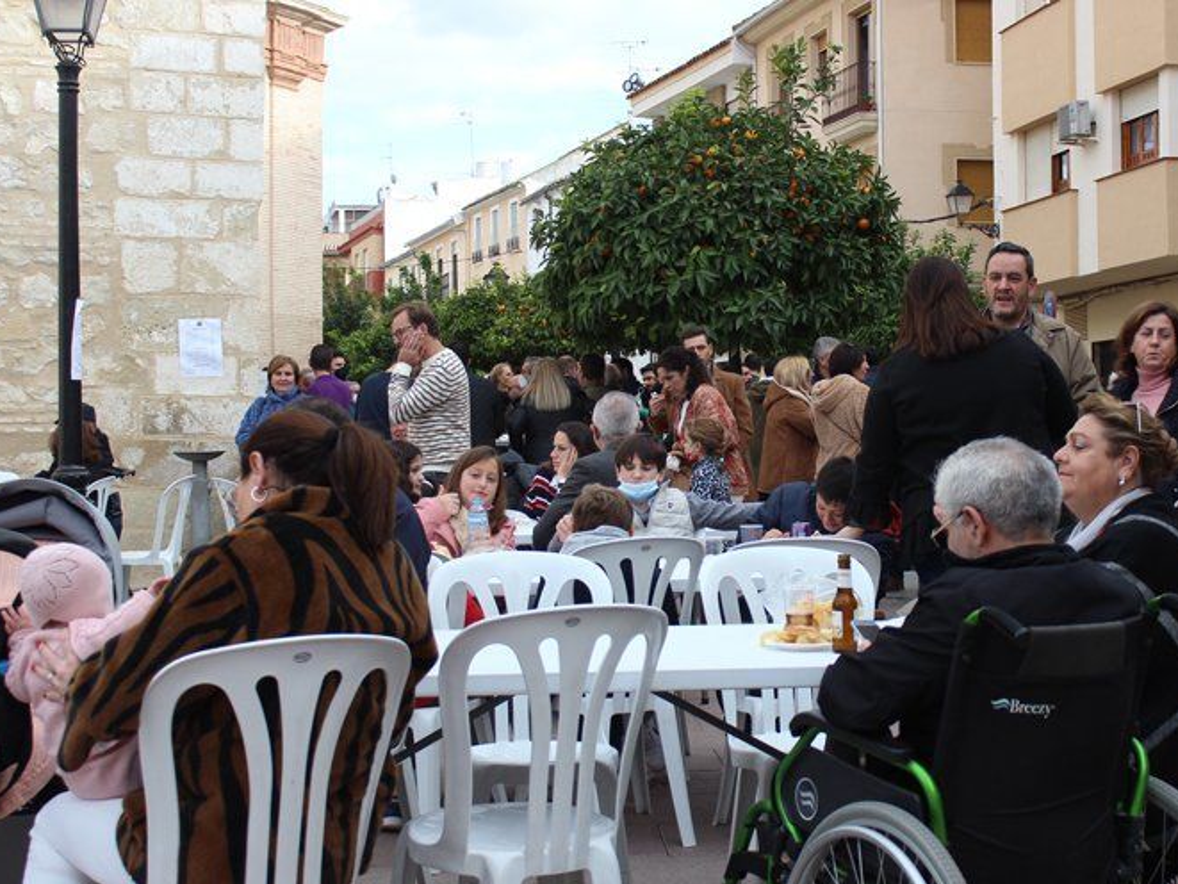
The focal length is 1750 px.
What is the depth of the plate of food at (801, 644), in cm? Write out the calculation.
Edge pixels: (760, 636), (832, 647)
Actual size ≈ 19.2 cm
Apparent size = √((832 - 760)² + (647 - 636)²) = 73 px
Distance = focal length × actual size / apparent size = 1750 × 19.2 / 73 = 460.3 cm
